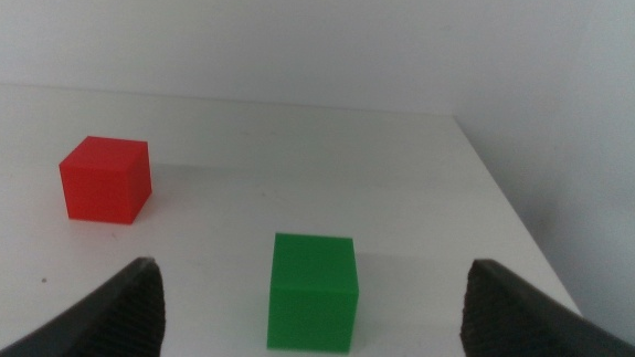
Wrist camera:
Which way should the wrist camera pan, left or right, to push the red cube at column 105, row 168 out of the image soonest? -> right
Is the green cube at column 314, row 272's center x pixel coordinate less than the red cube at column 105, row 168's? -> no
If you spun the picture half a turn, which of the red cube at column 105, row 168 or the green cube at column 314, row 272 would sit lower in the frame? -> the red cube
